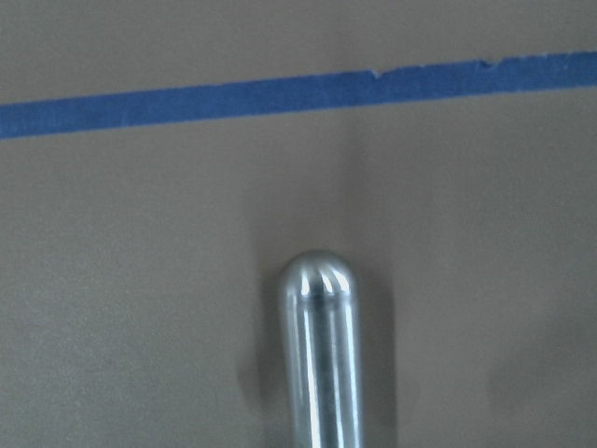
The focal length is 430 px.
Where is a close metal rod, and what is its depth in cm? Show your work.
Pixel: (318, 285)
Edge pixels: (285, 351), (358, 348)
Apparent size = sqrt((358 - 285)**2 + (351 - 348)**2) = 73 px
True size ~ 2.3 cm
Depth = focal length * true size / apparent size = 430 * 2.3 / 73 = 13.5 cm
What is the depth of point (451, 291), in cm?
14.3
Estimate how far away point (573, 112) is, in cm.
12.7
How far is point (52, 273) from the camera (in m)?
0.143
